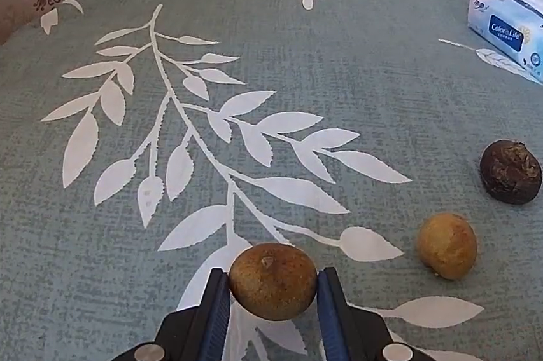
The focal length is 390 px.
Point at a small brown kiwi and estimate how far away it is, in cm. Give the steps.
Location: (271, 278)
Edges: (272, 243), (272, 320)
Span in pixels = 320 − 243 = 77 px
Physical span ≈ 2.5 cm
Depth = focal length × physical span / span in pixels = 390 × 2.5 / 77 = 12.7 cm
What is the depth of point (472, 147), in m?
0.223
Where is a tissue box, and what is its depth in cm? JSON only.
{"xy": [505, 20], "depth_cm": 31.5}
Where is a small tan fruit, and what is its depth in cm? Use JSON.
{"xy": [448, 246], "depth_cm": 14.6}
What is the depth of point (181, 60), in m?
0.262
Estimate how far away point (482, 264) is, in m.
0.163
